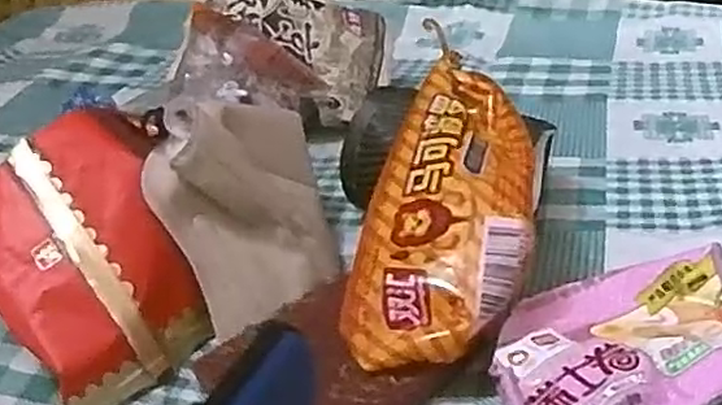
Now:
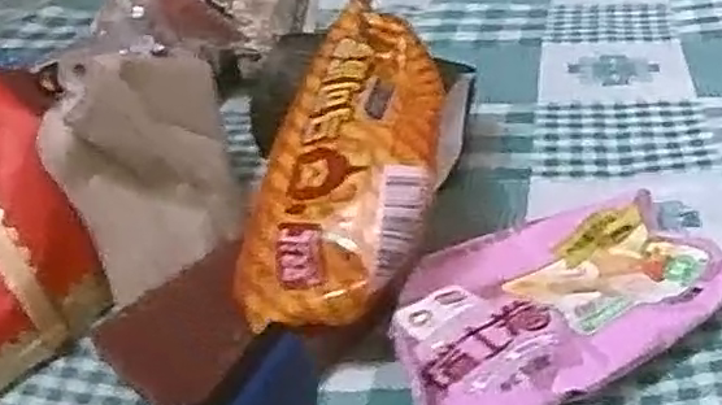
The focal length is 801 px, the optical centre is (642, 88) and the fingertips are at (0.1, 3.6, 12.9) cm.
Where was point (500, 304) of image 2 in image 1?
[592, 346]
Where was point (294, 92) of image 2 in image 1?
[390, 145]
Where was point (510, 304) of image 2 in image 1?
[602, 346]
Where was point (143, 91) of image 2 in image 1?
[243, 139]
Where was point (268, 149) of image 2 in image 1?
[363, 197]
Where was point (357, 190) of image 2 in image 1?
[460, 239]
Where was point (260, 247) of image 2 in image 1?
[366, 289]
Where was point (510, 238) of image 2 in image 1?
[596, 286]
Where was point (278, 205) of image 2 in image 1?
[383, 251]
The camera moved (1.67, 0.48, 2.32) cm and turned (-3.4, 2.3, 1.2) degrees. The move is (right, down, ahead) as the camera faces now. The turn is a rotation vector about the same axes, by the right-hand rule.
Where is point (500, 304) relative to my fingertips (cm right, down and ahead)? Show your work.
Match in image 1: (592, 346)
Lens distortion: small
Without the rotation = (592, 346) rotated by (3.4, -2.3, -1.2) degrees = (566, 296)
Parallax in x = 566 - 500 = 66 px
Pixels from centre = 566 - 642 = -76 px
Depth = (focal length × move right - pixels from centre × move ahead) / parallax = (801 × 1.67 - (-76) × 2.32) / 66 = (1337.67 - (-176.32)) / 66 = 1513.99 / 66 = 22.9 cm
Right of the camera ≈ -4.2 cm
Down from the camera ≈ 6.4 cm
Offset = (right, down, depth) - fingertips = (-4.2, 6.4, 22.9) - (0.1, 3.6, 12.9) = (-4.3, 2.8, 10.0) cm
Between the fingers? no
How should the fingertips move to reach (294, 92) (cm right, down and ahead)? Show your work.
Match in image 1: (390, 145)
Lens distortion: too large to triangulate
Depth ≈ 28.0 cm
Right of the camera ≈ -13.0 cm
Down from the camera ≈ 0.2 cm
Offset = (right, down, depth) - fingertips = (-13.0, 0.2, 28.0) - (0.1, 3.6, 12.9) = (-13.1, -3.4, 15.1) cm
Between the fingers? no
